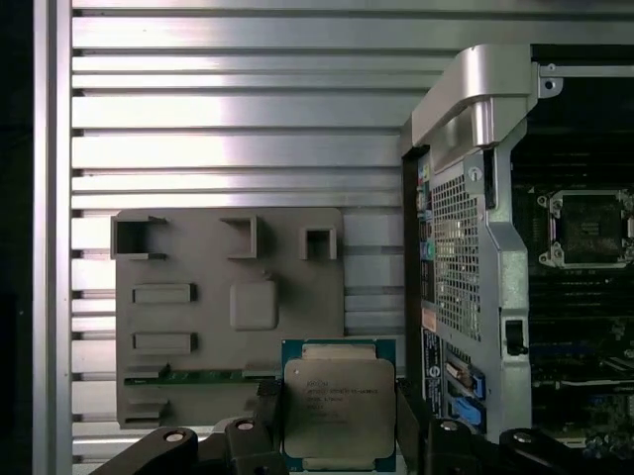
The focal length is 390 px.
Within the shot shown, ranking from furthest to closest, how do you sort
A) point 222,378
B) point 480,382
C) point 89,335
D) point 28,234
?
point 28,234, point 89,335, point 222,378, point 480,382

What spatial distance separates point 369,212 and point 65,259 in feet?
0.988

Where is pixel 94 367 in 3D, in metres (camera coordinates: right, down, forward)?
(-0.214, 0.123, 0.378)

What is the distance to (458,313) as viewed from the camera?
283 mm

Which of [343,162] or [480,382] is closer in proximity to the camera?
[480,382]

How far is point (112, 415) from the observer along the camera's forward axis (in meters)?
0.377

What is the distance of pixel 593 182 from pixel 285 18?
13.45 inches

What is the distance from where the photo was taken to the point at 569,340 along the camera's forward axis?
37.3cm

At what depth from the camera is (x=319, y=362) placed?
0.494 ft

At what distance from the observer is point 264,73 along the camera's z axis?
1.276 ft

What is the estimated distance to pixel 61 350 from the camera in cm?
37.8

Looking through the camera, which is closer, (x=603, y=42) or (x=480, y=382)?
(x=480, y=382)

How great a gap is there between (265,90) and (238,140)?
0.186ft

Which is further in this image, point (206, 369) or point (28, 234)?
point (28, 234)

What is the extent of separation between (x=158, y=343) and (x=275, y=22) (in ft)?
1.093

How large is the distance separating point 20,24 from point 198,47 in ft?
4.055

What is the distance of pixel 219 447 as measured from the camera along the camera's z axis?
106 mm

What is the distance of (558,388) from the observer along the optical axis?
30.9cm

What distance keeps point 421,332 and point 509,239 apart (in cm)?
17.0

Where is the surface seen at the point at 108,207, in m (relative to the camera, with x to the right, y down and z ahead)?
(-0.203, -0.034, 0.383)

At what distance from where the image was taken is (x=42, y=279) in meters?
0.378

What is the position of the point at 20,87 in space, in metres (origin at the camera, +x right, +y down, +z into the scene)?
(-0.912, -0.477, 1.203)

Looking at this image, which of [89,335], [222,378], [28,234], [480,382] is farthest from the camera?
[28,234]
